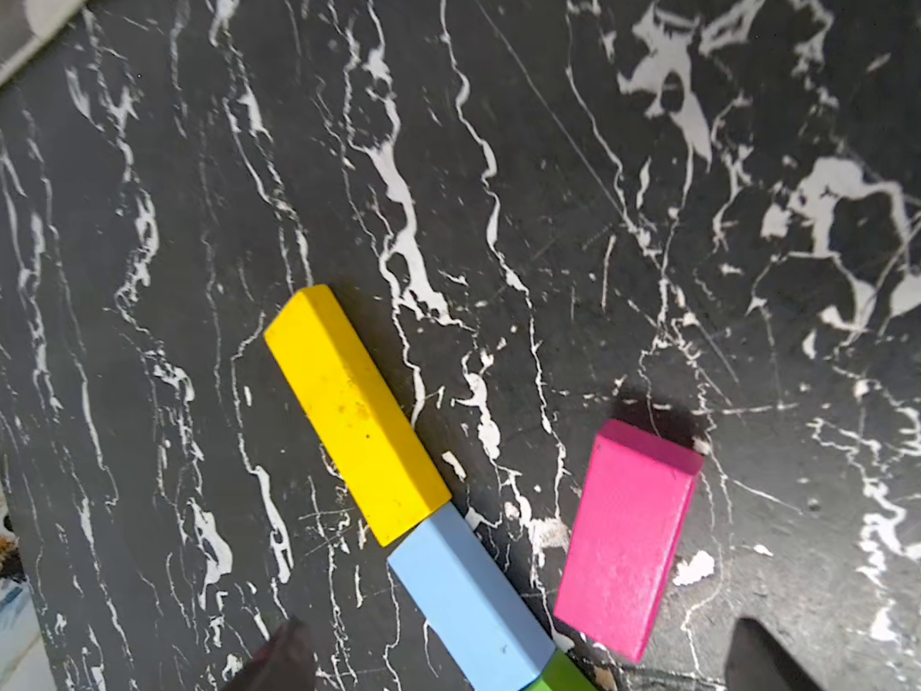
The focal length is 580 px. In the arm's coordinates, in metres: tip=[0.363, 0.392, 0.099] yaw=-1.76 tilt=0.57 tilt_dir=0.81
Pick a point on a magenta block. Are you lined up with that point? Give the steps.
Magenta block: at (642, 471)
Where the gripper would land: (646, 484)
Gap right in the picture ≈ -0.001 m
Gap up in the picture ≈ 0.004 m
Picture right, in the arm's axes = (cos(yaw), sin(yaw)) = (cos(-1.76), sin(-1.76)) = (-0.188, -0.982)
Picture up, in the arm's axes = (-sin(yaw), cos(yaw)) = (0.982, -0.188)
Move = gap right · picture right + gap up · picture up = -0.001 · (-0.188, -0.982) + 0.004 · (0.982, -0.188) = (0.004, 0.000) m
Target = tip + move = (0.363, 0.392) + (0.004, 0.000) = (0.367, 0.392) m
Length of the move = √(0.004² + 0.000²) = 0.004 m
Lined up (within 0.02 m)? 0.004 < 0.02, so yes
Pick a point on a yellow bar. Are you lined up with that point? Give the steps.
Yellow bar: at (344, 395)
Where the gripper would land: (646, 484)
Gap right in the picture ≈ -0.109 m
Gap up in the picture ≈ 0.007 m
Picture right, in the arm's axes = (cos(yaw), sin(yaw)) = (cos(-1.76), sin(-1.76)) = (-0.188, -0.982)
Picture up, in the arm's axes = (-sin(yaw), cos(yaw)) = (0.982, -0.188)
Move = gap right · picture right + gap up · picture up = -0.109 · (-0.188, -0.982) + 0.007 · (0.982, -0.188) = (0.027, 0.106) m
Target = tip + move = (0.363, 0.392) + (0.027, 0.106) = (0.390, 0.498) m
Length of the move = √(0.027² + 0.106²) = 0.109 m
Lined up (within 0.02 m)? 0.109 ≥ 0.02, so no
